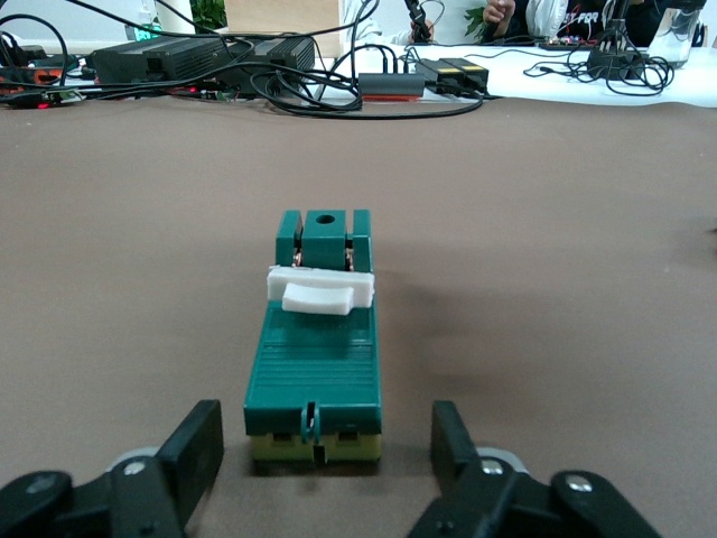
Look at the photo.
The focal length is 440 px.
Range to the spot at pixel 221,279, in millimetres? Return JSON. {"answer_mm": 239}
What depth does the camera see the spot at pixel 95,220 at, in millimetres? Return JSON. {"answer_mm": 299}
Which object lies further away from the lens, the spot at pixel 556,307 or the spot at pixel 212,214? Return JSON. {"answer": "spot at pixel 212,214"}
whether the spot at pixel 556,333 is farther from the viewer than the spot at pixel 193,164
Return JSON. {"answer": false}
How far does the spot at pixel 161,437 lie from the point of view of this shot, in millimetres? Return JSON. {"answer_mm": 156}
